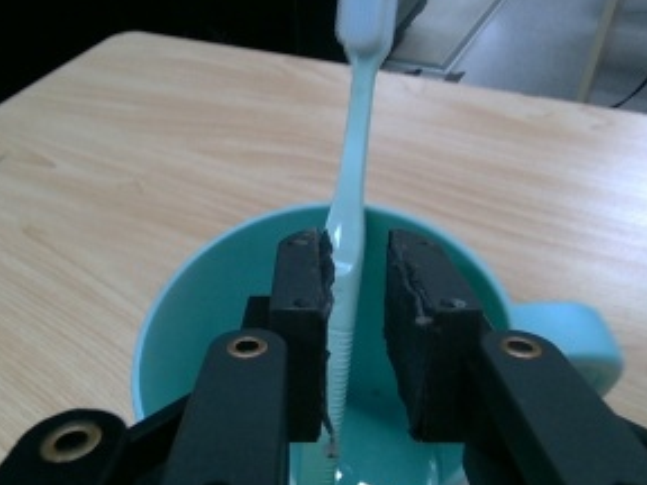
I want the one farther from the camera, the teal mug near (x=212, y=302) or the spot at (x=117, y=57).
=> the spot at (x=117, y=57)
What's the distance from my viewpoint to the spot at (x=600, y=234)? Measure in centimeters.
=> around 25.2 centimeters
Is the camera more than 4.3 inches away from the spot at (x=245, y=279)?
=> yes
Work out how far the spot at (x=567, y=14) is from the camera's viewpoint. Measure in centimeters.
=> around 179.4 centimeters
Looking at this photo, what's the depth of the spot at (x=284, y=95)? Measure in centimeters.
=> around 38.0 centimeters
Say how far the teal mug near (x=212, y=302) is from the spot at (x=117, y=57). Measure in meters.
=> around 0.403 meters
